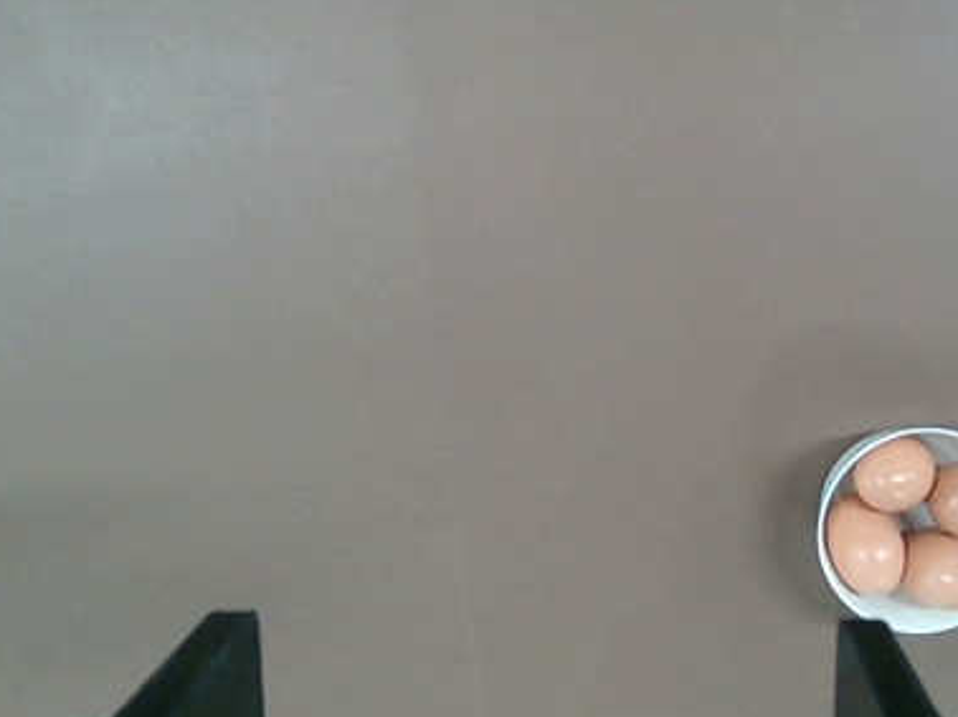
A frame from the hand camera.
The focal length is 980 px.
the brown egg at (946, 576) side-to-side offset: 19.2 cm to the right.
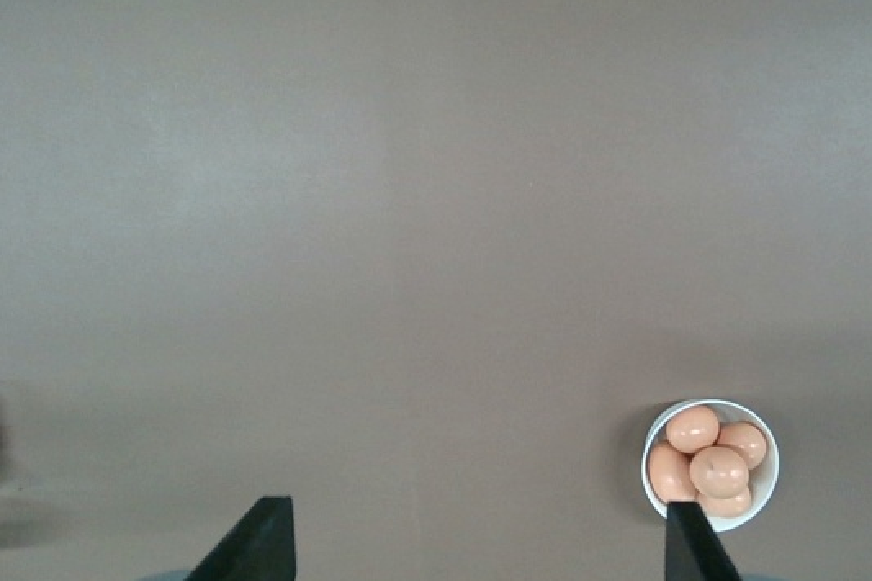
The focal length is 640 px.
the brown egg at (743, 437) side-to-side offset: 20.0 cm to the right.
